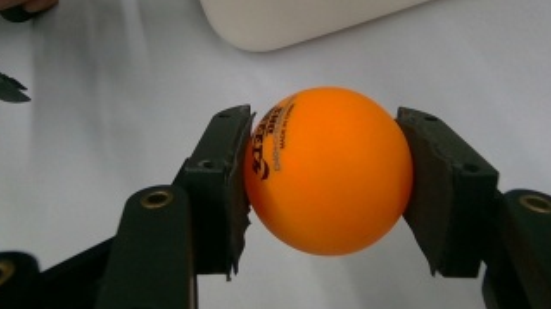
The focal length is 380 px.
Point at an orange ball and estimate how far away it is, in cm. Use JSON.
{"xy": [329, 171], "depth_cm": 6.6}
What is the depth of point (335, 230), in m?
0.068
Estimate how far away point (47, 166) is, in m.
0.204
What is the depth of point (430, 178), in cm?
7.1
